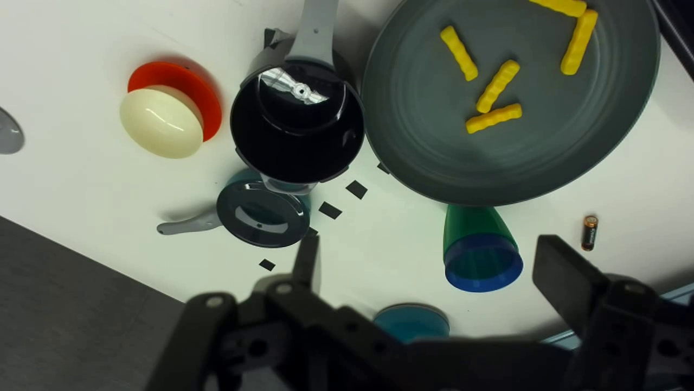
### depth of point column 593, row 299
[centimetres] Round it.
12 centimetres

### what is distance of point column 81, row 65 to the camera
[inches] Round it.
16 inches

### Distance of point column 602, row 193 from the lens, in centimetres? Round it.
46 centimetres

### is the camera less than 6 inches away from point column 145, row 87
no

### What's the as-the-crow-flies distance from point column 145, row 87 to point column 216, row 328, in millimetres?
354 millimetres

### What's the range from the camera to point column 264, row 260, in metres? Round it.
0.58 metres

